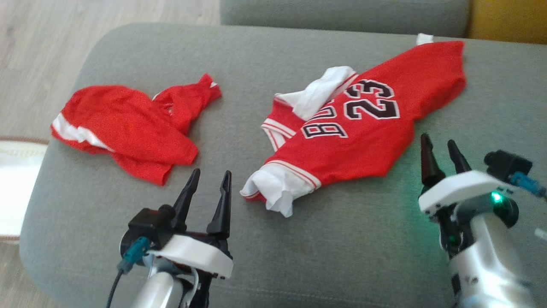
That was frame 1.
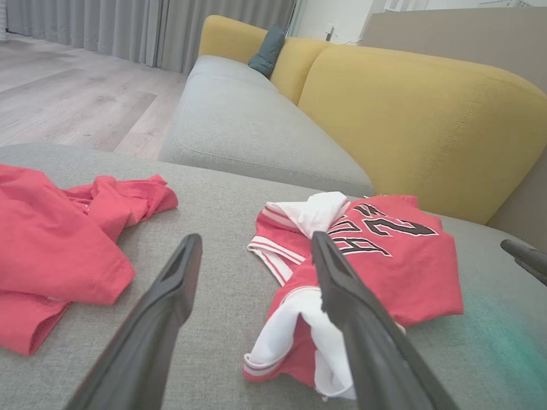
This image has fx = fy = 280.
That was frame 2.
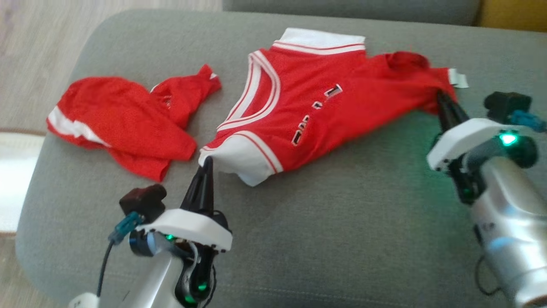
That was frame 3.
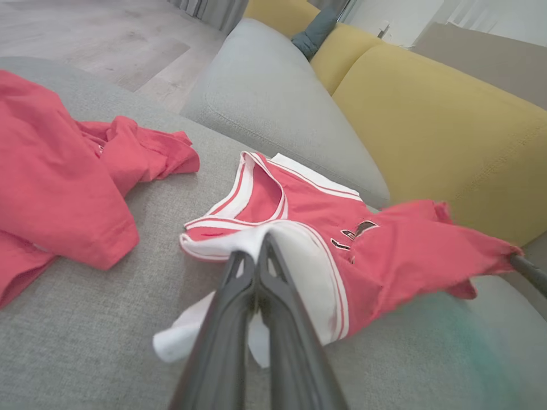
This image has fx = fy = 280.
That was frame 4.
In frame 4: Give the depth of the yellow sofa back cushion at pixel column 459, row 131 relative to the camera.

70.7 centimetres from the camera.

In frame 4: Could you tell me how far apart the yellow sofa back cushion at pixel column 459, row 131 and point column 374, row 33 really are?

Somewhere around 194.1 centimetres.

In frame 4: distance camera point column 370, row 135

Point column 370, row 135 sits about 105.1 centimetres away.

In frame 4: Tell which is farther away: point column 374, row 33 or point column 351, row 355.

That would be point column 374, row 33.

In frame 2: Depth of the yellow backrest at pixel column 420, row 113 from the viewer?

Estimated at 72.7 centimetres.

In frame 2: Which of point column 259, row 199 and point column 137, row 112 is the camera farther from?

Farther: point column 137, row 112

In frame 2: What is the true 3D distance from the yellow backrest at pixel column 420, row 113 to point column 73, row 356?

About 82.1 centimetres.

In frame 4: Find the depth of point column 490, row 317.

39.1 centimetres from the camera.

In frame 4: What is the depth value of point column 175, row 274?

Maybe 18.9 centimetres.

